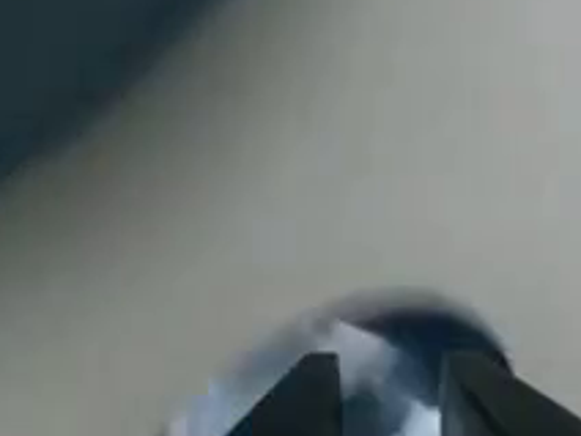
| camera depth of the surface at 9,12 | 6.2 inches |
| camera depth of the surface at 26,352 | 5.6 inches |
| camera depth of the surface at 36,111 | 5.9 inches |
| camera depth of the surface at 253,149 | 6.0 inches |
| camera depth of the surface at 17,193 | 5.9 inches |
